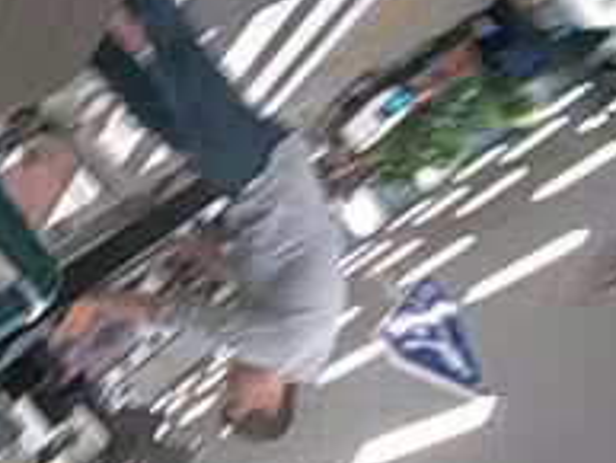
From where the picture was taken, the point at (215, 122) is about 5.9 feet away.
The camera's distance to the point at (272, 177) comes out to 6.1 feet.
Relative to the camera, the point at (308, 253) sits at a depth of 6.3 feet.
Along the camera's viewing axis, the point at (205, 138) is 5.9 feet out.
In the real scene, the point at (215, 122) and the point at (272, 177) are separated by 0.7 feet, point to point.
